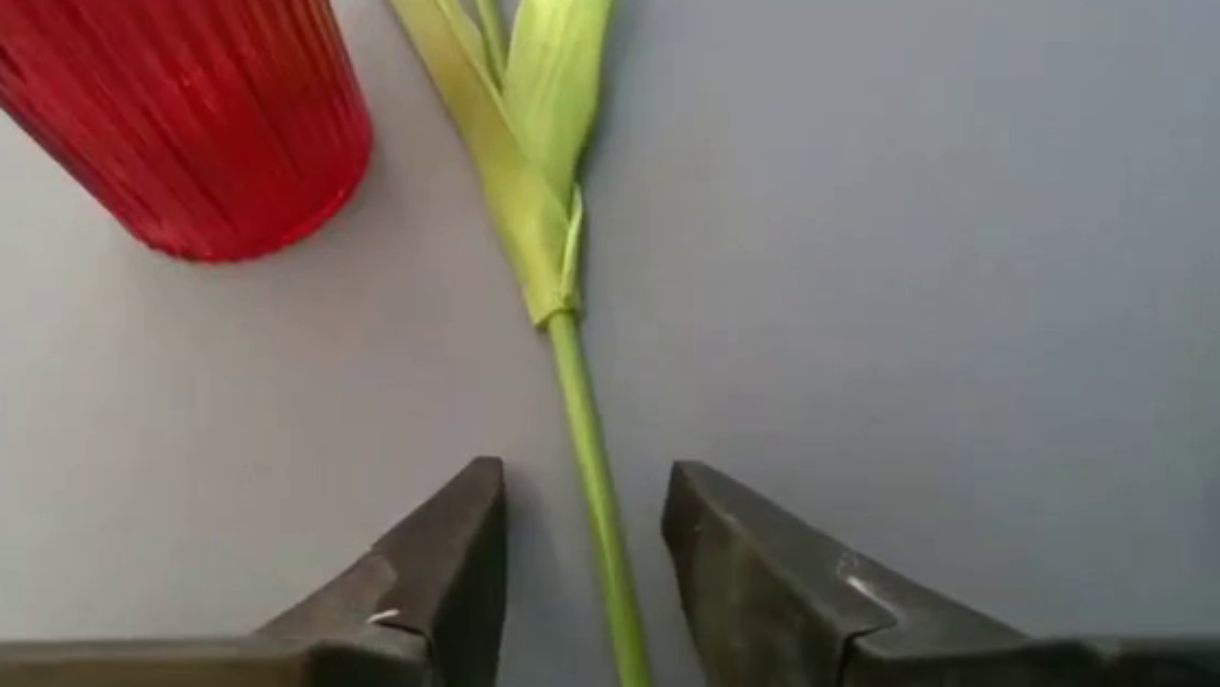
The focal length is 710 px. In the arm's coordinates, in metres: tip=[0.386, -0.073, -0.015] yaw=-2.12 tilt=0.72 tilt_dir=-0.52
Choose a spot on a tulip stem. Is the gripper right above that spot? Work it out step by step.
Tulip stem: pixel (589, 488)
Spot straight below the gripper: (590, 497)
Gap right in the picture: about -0.002 m
Gap up in the picture: about -0.001 m
Picture right, in the arm's axes = (cos(yaw), sin(yaw)) = (cos(-2.12), sin(-2.12)) = (-0.522, -0.853)
Picture up, in the arm's axes = (-sin(yaw), cos(yaw)) = (0.853, -0.522)
Move = gap right * picture right + gap up * picture up = -0.002 * (-0.522, -0.853) + (-0.001) * (0.853, -0.522) = (0.000, 0.002) m
Target = tip + move = (0.386, -0.073) + (0.000, 0.002) = (0.386, -0.071) m
Distance to move = sqrt(0.000^2 + 0.002^2) = 0.002 m
Lined up (within 0.02 m)? 0.002 < 0.02, so yes
